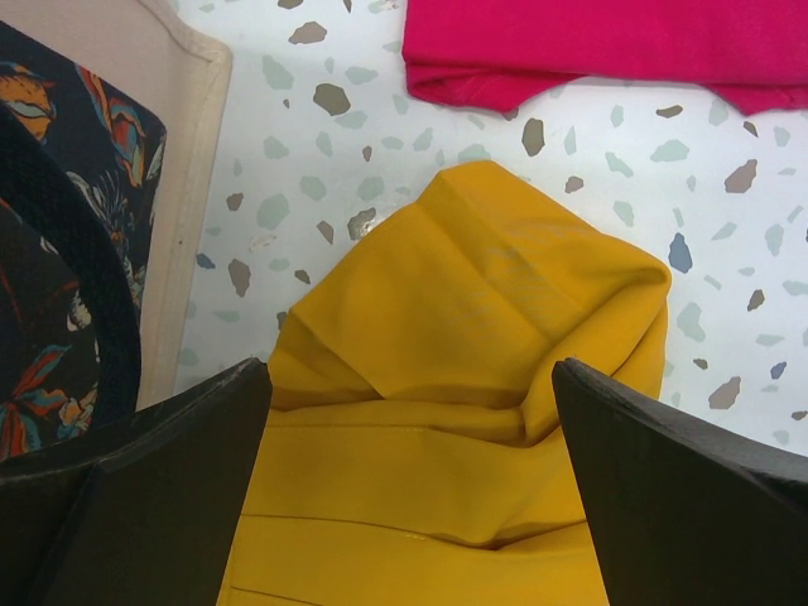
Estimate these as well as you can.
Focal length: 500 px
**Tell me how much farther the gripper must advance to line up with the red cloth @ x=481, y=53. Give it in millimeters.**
about 184 millimeters

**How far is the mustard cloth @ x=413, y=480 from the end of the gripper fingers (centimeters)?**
about 9.9 centimeters

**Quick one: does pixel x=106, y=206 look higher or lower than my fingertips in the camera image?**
higher

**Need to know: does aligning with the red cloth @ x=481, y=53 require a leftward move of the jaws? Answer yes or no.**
no

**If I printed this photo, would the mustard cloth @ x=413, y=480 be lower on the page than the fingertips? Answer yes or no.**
yes

